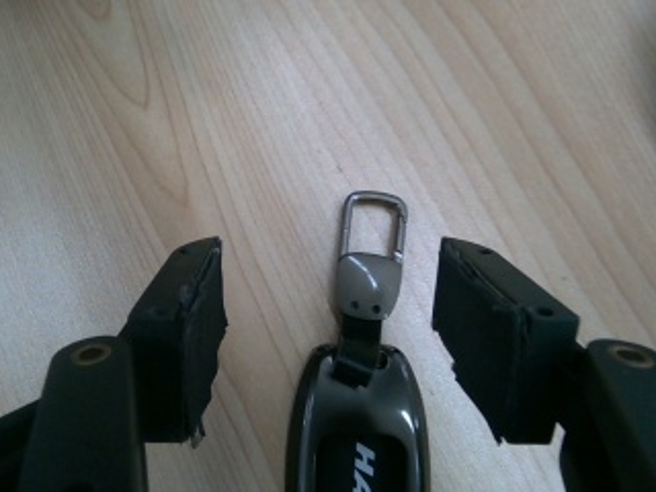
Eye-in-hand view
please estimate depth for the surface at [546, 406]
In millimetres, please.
75
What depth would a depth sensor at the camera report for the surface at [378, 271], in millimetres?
142
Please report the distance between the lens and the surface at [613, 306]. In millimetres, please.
156
